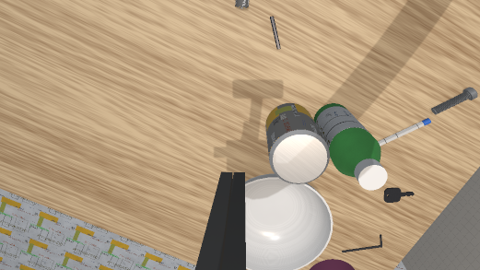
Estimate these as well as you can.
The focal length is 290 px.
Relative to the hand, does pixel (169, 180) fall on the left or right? Left.
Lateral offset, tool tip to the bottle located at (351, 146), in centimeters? 12.2 cm right.
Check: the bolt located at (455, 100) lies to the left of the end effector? No.
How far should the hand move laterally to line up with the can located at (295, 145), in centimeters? 6.0 cm right.
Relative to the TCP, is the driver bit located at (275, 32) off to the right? Yes.
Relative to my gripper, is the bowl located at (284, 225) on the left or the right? Right.
